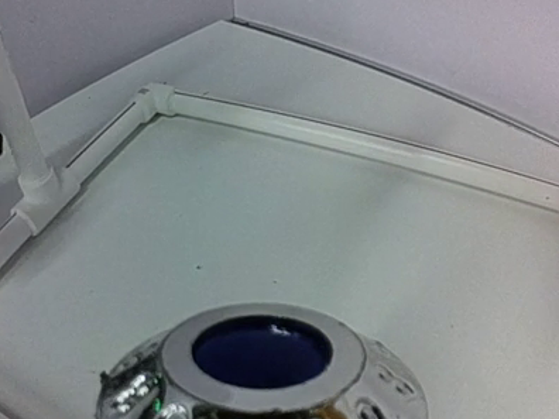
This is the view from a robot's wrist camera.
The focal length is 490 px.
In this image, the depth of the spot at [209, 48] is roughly 65.8 cm.
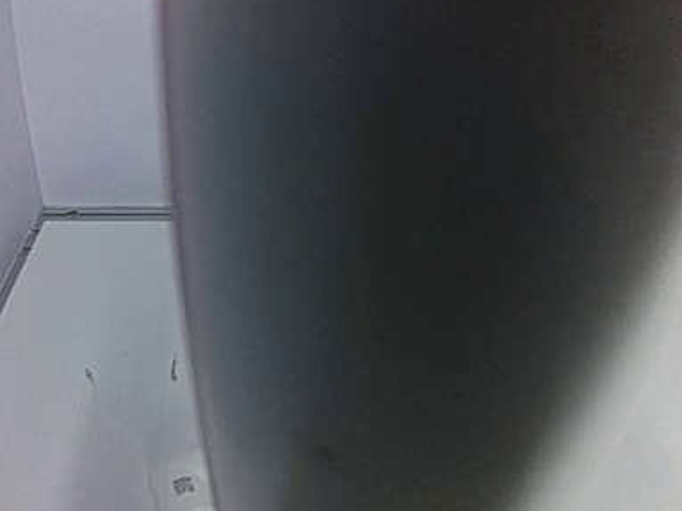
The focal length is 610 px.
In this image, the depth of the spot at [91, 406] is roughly 38.2 cm.
